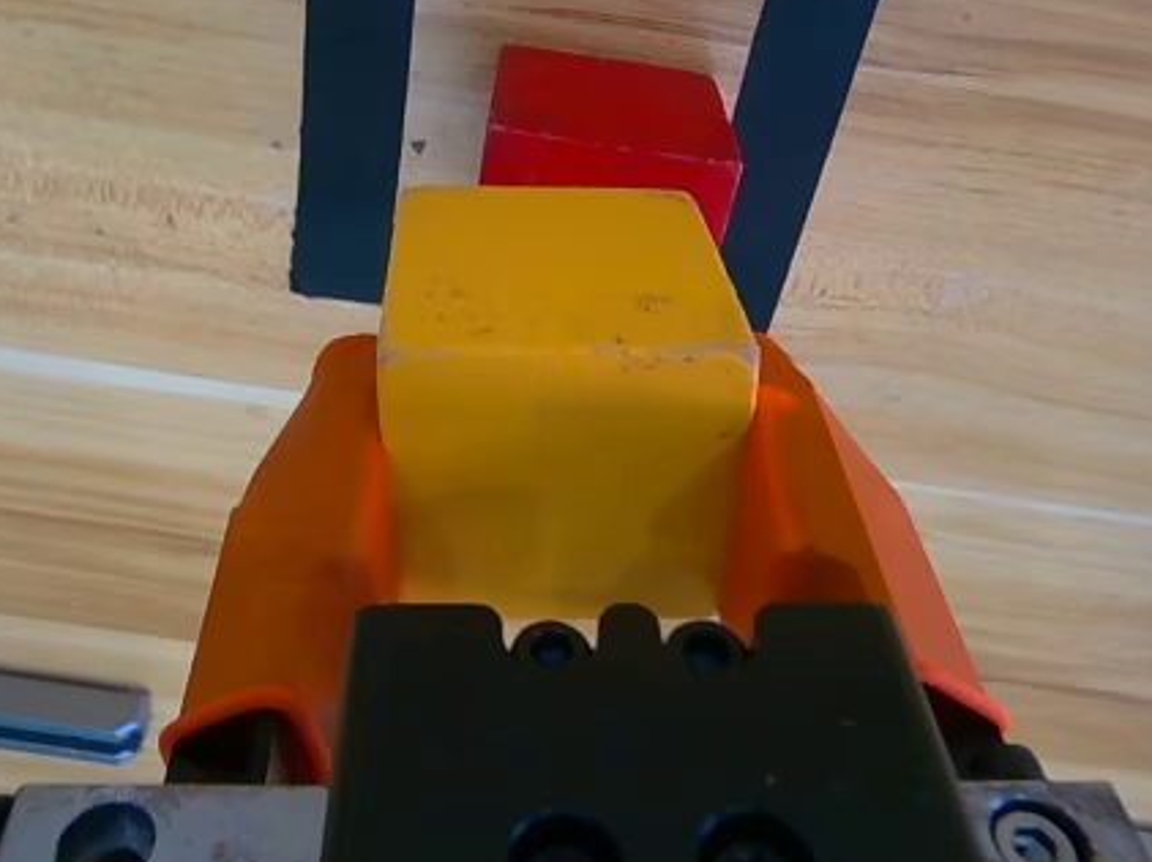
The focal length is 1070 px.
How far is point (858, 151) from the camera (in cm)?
20.5
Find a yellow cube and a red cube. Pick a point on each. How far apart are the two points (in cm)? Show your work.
Yellow cube: pixel (566, 331), depth ~ 11.6 cm
Red cube: pixel (596, 124), depth ~ 17.1 cm
Offset across the image ~ 3.3 cm
Depth offset = 17.1 - 11.6 = 5.5 cm
Total distance = sqrt(offset across the image**2 + depth offset**2) = sqrt(3.3**2 + 5.5**2) = 6.4 cm
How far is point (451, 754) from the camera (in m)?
0.071
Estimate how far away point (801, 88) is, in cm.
19.9
